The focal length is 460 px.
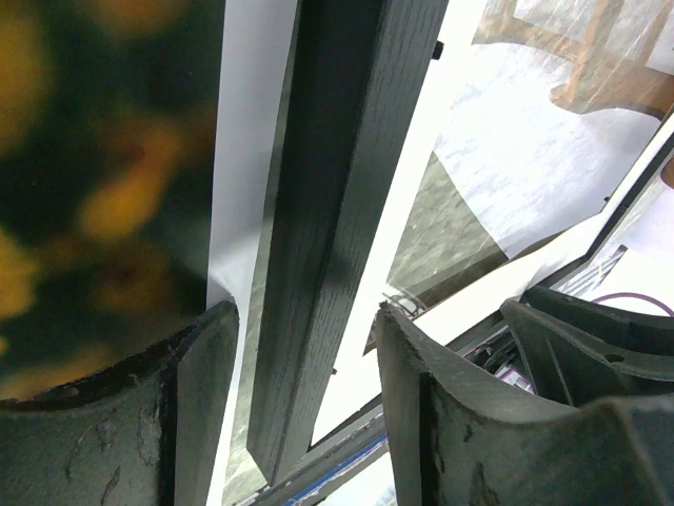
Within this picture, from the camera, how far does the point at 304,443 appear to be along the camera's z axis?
0.703 ft

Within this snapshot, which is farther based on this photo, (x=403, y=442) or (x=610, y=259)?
(x=610, y=259)

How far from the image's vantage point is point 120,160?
94mm

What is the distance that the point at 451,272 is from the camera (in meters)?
0.271

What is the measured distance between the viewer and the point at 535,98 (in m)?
0.203

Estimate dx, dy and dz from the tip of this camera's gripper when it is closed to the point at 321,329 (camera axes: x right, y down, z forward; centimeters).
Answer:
(0.6, 0.7, 0.2)

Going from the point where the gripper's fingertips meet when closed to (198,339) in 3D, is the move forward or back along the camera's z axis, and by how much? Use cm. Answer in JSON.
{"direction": "back", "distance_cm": 4.4}

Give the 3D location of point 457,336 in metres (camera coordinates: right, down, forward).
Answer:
(0.089, 0.062, 0.338)

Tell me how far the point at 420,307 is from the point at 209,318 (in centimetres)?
17.4

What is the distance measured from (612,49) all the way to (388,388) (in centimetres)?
20.4

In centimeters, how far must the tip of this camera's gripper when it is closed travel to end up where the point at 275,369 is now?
3.8

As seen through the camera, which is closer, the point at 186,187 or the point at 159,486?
the point at 159,486

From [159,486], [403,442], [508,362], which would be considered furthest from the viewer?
[508,362]

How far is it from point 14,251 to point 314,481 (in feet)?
1.096

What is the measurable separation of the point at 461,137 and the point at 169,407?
0.148 m

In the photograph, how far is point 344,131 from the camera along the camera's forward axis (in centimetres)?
10.4

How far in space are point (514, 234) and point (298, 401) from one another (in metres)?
0.195

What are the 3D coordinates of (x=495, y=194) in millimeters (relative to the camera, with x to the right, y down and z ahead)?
(83, -31, 241)

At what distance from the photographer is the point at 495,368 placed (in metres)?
0.510

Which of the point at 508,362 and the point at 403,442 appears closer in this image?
the point at 403,442

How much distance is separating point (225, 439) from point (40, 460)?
0.171m

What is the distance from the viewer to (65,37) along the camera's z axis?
0.074 metres

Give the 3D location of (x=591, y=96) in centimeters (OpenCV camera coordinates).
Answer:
(13.4, -8.2, 24.2)

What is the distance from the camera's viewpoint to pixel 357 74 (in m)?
0.096

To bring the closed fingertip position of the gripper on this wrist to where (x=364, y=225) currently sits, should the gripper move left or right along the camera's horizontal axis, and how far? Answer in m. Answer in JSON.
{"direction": "right", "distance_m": 0.019}

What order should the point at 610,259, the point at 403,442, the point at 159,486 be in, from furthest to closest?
the point at 610,259
the point at 403,442
the point at 159,486

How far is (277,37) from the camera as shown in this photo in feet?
0.327
